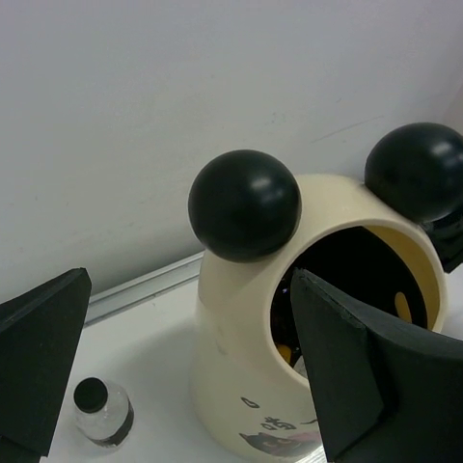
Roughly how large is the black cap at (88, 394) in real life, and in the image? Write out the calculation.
Real size ≈ 3.2 cm
Opposite edges: (74, 394), (107, 394)
Size in the image = 107 - 74 = 33 px
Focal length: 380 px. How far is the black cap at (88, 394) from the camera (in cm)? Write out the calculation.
Depth = focal length · real size / size in the image = 380 · 3.2 / 33 = 36.8 cm
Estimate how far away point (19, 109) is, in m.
0.379
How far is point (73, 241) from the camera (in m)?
0.537
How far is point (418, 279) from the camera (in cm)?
30.1
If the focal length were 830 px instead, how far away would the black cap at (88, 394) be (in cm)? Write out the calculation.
Depth = focal length · real size / size in the image = 830 · 3.2 / 33 = 80.5 cm
